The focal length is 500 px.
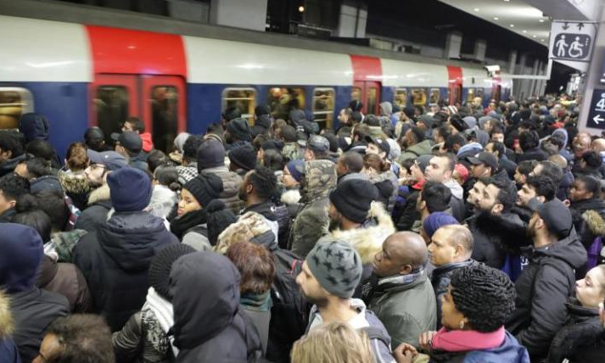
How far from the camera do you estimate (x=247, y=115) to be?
8.57 metres

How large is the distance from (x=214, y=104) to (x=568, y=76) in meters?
42.6

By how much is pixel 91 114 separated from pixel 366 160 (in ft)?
11.4

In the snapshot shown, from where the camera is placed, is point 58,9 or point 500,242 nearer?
point 500,242

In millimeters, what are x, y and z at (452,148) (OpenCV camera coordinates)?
(2047, -442, 6932)

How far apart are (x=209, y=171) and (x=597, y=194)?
3436 millimetres

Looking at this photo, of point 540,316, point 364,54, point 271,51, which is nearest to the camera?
point 540,316

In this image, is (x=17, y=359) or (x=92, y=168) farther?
(x=92, y=168)

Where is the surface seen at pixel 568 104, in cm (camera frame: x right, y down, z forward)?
(1217, -350, 2352)

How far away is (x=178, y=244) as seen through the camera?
2.32 meters

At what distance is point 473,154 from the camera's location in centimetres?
604

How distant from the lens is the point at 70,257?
2.92 m

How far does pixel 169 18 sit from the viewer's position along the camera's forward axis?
7.39 metres

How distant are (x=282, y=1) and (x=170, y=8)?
5773mm

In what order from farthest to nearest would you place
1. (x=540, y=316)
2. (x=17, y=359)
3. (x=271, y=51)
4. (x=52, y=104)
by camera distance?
(x=271, y=51) → (x=52, y=104) → (x=540, y=316) → (x=17, y=359)

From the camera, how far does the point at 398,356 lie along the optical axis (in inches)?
89.3

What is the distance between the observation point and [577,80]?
38315 mm

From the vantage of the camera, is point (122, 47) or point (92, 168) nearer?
point (92, 168)

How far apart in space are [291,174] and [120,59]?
3179mm

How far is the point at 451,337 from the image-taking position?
1.99 m

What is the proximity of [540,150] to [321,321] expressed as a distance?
5.15 metres

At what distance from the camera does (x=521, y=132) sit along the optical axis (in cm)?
695

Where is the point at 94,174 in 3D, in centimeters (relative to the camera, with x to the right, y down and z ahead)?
(-172, -6, 411)
